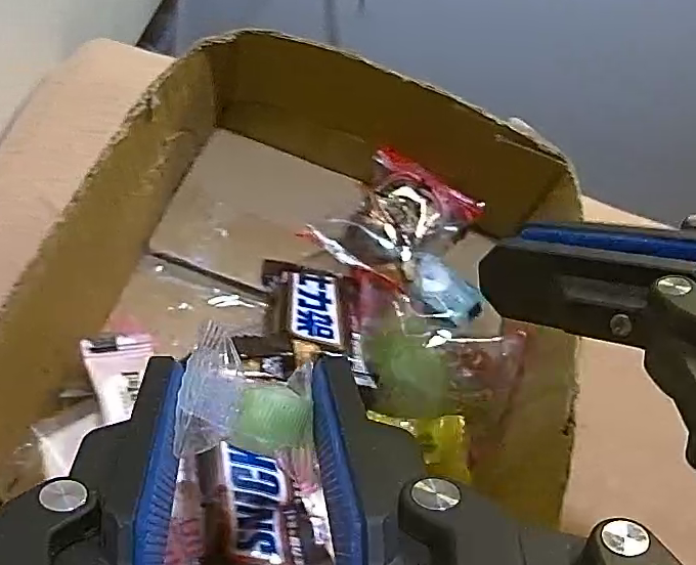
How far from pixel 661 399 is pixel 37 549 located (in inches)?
11.61

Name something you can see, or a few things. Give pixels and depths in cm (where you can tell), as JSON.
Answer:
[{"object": "clear-wrapped green candy", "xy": [268, 417]}, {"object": "cardboard box", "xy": [97, 229], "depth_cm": 19.6}]

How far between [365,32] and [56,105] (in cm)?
48.6

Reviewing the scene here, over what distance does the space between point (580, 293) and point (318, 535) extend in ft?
0.30

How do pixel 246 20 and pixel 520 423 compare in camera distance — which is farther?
pixel 246 20

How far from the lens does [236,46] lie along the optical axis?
24.3cm

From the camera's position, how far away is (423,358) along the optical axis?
21.2cm

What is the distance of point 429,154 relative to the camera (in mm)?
272

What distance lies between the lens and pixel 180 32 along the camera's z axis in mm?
711

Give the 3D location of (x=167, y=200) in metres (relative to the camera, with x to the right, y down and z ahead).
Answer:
(-0.074, -0.033, 0.249)

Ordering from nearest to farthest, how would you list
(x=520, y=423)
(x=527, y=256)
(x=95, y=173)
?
1. (x=527, y=256)
2. (x=95, y=173)
3. (x=520, y=423)

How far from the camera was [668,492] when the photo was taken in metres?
0.26

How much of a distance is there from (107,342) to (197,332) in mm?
56

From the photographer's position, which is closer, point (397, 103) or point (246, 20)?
point (397, 103)

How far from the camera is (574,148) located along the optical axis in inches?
31.14

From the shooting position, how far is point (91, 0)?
1.112ft

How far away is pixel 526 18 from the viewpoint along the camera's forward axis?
0.64 m

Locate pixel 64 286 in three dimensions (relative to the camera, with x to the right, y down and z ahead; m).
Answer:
(-0.089, 0.002, 0.184)
